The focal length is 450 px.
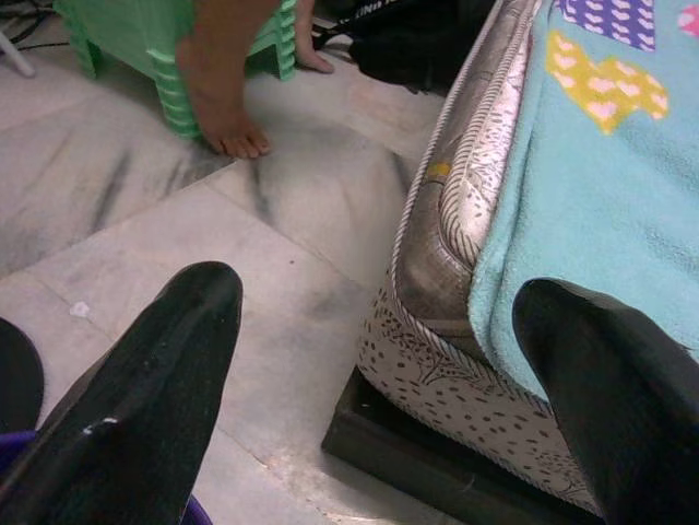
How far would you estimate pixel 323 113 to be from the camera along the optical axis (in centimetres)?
95.6

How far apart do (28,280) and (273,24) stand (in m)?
0.637

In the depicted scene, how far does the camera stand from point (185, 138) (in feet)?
2.839

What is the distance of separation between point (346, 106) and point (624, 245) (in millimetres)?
814

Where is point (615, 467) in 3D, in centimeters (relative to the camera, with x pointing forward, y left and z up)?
(6.9, -4.1, -3.2)

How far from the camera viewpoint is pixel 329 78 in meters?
1.027

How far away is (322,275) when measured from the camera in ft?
2.433

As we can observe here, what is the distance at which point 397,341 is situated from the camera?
31.5 centimetres

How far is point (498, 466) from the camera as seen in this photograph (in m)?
0.395

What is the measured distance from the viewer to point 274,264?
0.737 metres

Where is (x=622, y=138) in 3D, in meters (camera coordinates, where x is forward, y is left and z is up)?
(0.318, -0.194, 0.090)

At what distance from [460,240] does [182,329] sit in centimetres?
21.1

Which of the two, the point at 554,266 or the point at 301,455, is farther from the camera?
the point at 301,455

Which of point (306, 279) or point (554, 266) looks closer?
point (554, 266)

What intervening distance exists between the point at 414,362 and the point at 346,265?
45.0 cm

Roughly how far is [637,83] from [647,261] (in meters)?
0.201

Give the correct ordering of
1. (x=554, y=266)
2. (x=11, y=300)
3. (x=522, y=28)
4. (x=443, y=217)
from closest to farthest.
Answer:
1. (x=554, y=266)
2. (x=443, y=217)
3. (x=522, y=28)
4. (x=11, y=300)

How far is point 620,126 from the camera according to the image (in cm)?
32.6

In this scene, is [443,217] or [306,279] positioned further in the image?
[306,279]

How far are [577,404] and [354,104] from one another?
38.74 inches

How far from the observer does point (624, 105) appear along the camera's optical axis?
1.127ft

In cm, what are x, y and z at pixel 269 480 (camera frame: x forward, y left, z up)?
(55.5, 10.5, -27.3)

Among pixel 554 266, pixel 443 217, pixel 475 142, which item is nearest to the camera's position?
pixel 554 266
